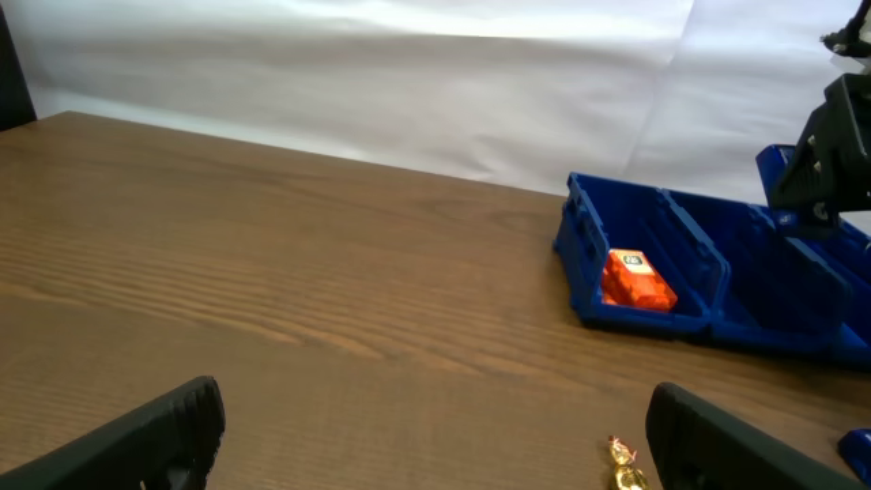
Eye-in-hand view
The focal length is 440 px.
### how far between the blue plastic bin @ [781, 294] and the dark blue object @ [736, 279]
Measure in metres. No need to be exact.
0.06 m

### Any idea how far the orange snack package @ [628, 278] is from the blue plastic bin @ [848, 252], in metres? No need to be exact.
0.26 m

